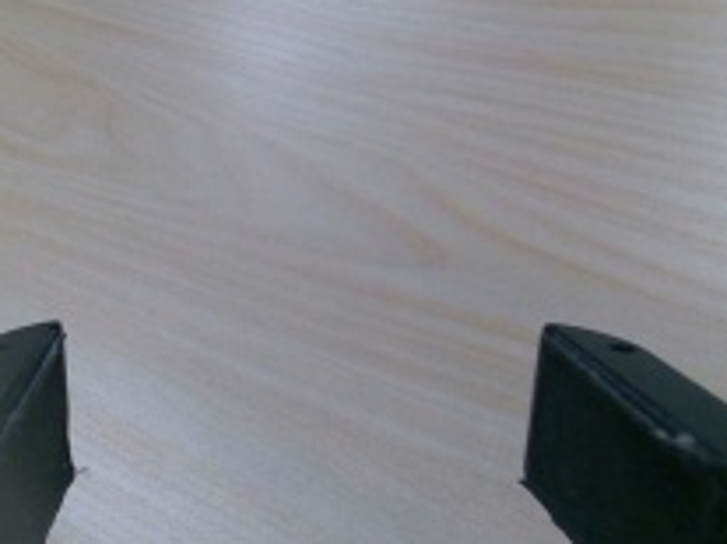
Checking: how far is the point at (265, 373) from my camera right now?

The depth of the point at (265, 373) is 17.3 centimetres.

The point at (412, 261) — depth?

The point at (412, 261) has a depth from the camera of 19.4 centimetres.

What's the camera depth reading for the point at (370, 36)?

The z-distance from the camera to the point at (370, 36) is 25.8 centimetres.

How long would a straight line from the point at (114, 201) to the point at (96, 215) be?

The direct distance between the point at (114, 201) and the point at (96, 215) works out to 0.7 centimetres.

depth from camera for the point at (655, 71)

The point at (655, 71) has a depth from the camera of 24.0 centimetres.

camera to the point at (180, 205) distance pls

Looking through the camera, the point at (180, 205) is about 20.9 centimetres away.

